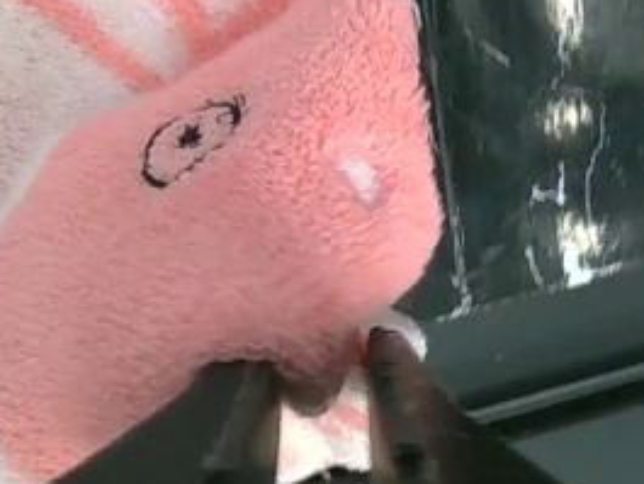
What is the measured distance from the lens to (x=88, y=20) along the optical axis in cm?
18.7

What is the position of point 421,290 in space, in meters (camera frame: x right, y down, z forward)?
(0.026, 0.013, 0.247)

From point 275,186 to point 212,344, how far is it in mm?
24

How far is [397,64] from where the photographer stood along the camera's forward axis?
148 millimetres

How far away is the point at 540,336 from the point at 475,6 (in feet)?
0.299

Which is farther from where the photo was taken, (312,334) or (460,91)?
(460,91)

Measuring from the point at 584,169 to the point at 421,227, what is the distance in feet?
0.404

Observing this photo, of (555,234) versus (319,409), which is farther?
(555,234)

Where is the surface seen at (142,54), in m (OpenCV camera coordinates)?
(-0.035, -0.037, 0.187)

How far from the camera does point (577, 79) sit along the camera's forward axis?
246 mm

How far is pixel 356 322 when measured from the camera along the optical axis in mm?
135

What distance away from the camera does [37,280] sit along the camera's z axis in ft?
0.459

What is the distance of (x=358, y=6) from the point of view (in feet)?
0.493

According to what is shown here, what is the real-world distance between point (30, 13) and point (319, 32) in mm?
71

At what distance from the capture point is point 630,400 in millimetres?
271

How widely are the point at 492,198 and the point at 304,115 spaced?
0.117 metres

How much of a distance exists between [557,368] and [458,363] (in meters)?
0.030

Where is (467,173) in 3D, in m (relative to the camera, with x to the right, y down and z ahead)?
(0.038, -0.018, 0.244)

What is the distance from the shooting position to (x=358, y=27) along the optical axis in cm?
14.8

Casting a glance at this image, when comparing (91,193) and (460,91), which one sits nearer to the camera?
(91,193)

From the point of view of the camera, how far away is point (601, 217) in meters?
0.256
